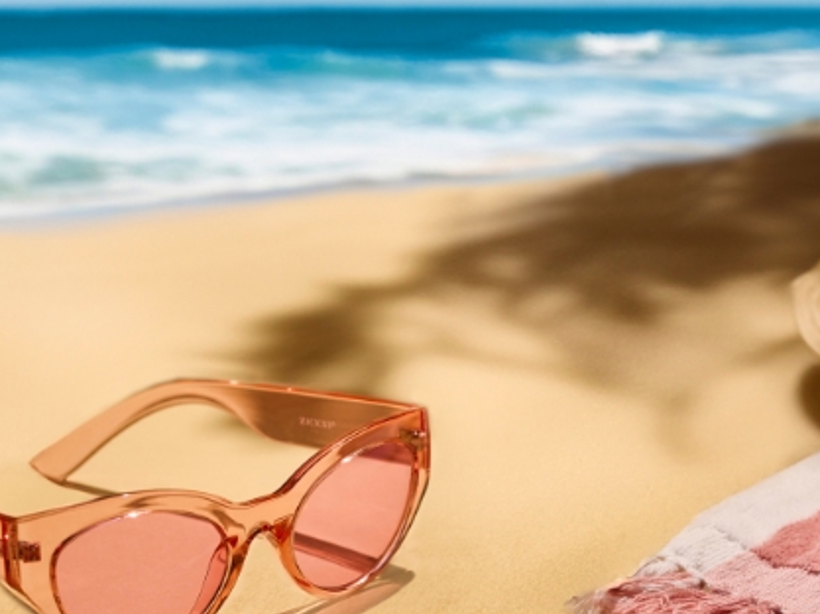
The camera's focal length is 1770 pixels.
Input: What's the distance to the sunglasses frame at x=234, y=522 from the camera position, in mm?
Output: about 497 millimeters
